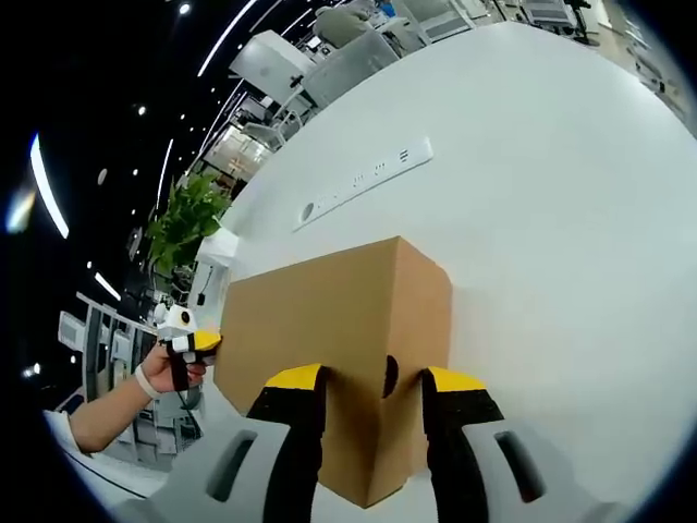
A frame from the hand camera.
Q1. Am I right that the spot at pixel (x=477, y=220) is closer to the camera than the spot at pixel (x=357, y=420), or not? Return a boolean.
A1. false

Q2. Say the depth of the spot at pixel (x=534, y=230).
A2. 6.0 inches

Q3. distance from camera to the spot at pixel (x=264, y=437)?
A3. 2.0 inches

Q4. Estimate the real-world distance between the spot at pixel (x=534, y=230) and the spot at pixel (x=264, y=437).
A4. 8.7 inches

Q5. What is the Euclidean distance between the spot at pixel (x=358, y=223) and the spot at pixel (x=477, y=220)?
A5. 6.3 inches

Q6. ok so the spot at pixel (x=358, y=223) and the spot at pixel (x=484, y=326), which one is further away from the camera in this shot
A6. the spot at pixel (x=358, y=223)

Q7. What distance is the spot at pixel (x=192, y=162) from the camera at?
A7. 169.1 inches

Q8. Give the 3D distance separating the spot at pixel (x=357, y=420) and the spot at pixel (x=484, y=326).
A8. 4.7 inches

